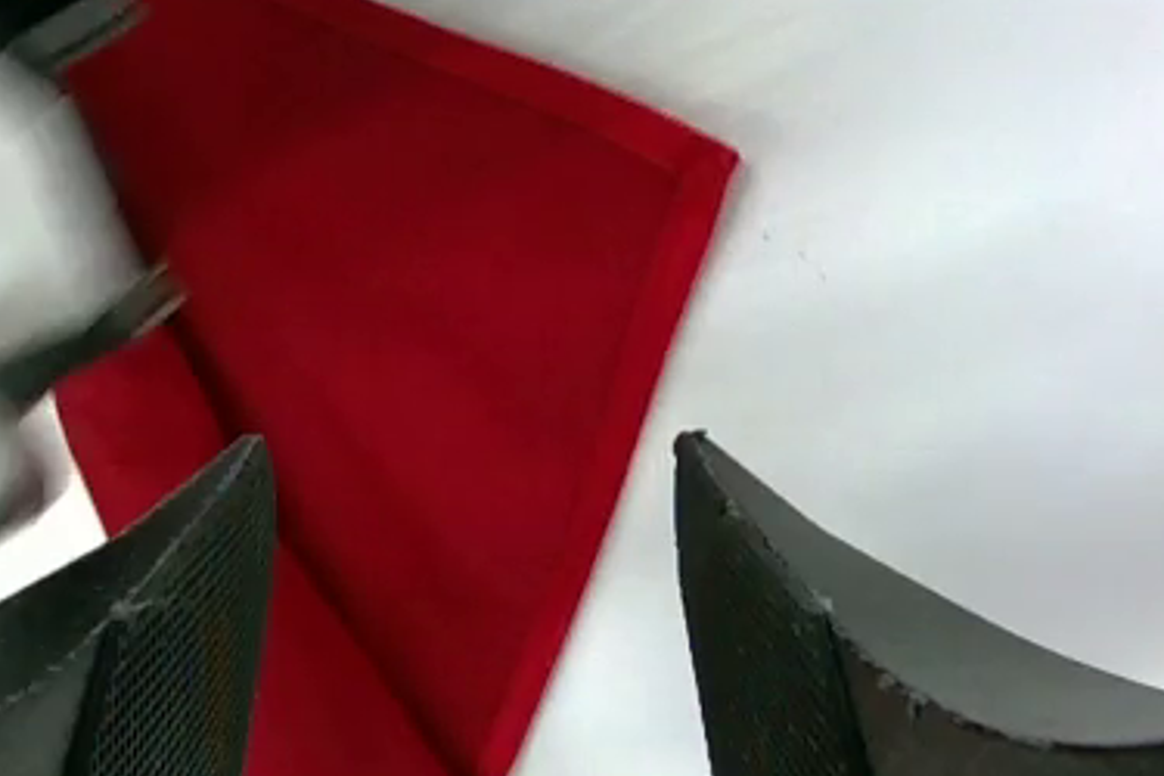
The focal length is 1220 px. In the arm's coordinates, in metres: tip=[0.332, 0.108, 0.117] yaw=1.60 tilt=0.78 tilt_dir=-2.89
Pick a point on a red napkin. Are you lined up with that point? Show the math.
Red napkin: at (433, 240)
Spot straight below the gripper: (583, 345)
Gap right in the image ≈ -0.032 m
Gap up in the image ≈ 0.022 m
Image right, in the arm's axes = (cos(yaw), sin(yaw)) = (cos(1.60), sin(1.60)) = (-0.029, 1.000)
Image up, in the arm's axes = (-sin(yaw), cos(yaw)) = (-1.000, -0.029)
Move = gap right · image right + gap up · image up = -0.032 · (-0.029, 1.000) + 0.022 · (-1.000, -0.029) = (-0.021, -0.033) m
Goal = tip + move = (0.332, 0.108) + (-0.021, -0.033) = (0.311, 0.075) m
Length of the move = √((-0.021)² + (-0.033)²) = 0.039 m
Lined up (within 0.02 m)? 0.039 ≥ 0.02, so no
